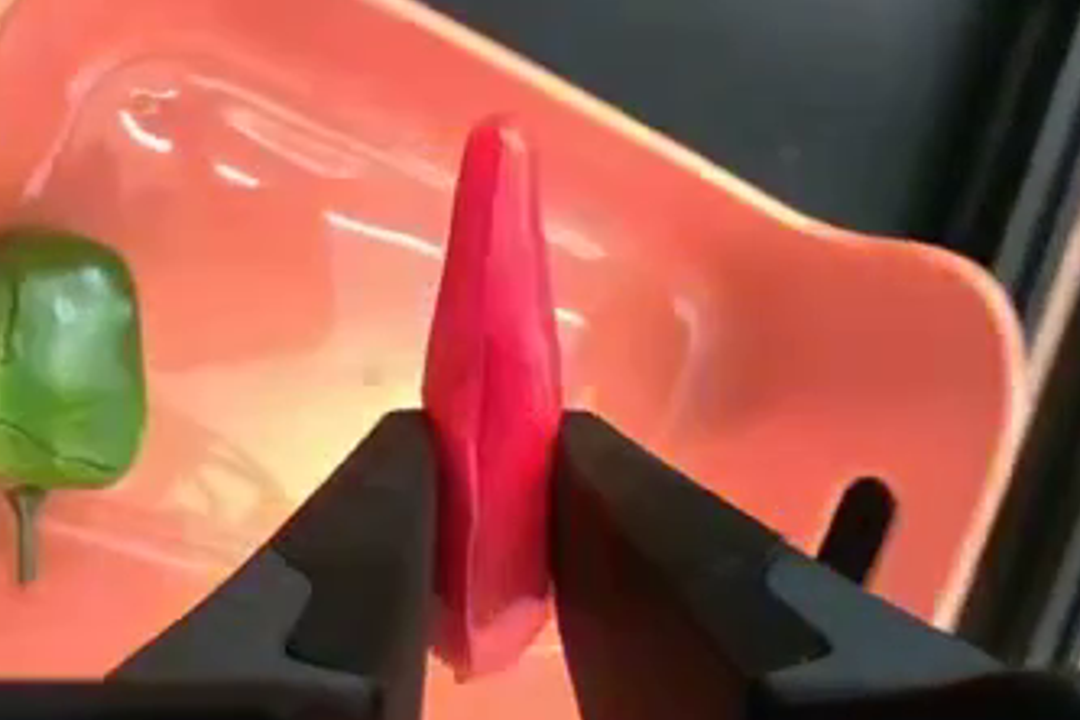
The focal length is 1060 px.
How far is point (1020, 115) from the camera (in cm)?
21.8
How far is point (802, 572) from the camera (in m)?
0.071
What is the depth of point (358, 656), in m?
0.060
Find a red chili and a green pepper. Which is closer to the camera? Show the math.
Red chili: at (491, 413), depth: about 9.4 cm
Green pepper: at (43, 374), depth: about 13.7 cm
Compare the depths: 9.4 < 13.7
Closer to the camera: red chili
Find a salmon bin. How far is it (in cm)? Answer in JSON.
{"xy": [348, 361], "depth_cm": 17.8}
